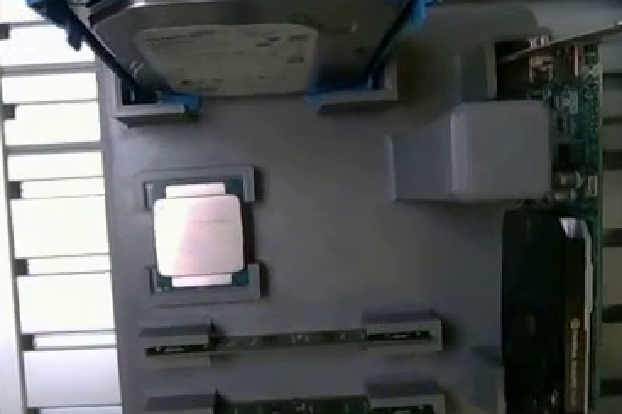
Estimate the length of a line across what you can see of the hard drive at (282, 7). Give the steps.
True size: about 11.3 cm
Opposite edges: (47, 17), (435, 1)
Size in the image = sqrt((435 - 47)^2 + (17 - 1)^2) = 388 px
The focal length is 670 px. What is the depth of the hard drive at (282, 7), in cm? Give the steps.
Depth = focal length * true size / size in the image = 670 * 11.3 / 388 = 19.5 cm
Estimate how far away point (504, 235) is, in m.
0.303
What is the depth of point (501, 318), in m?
0.311
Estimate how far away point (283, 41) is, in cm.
22.6
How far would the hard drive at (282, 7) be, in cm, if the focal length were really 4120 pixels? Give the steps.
Depth = focal length * true size / size in the image = 4120 * 11.3 / 388 = 120.0 cm
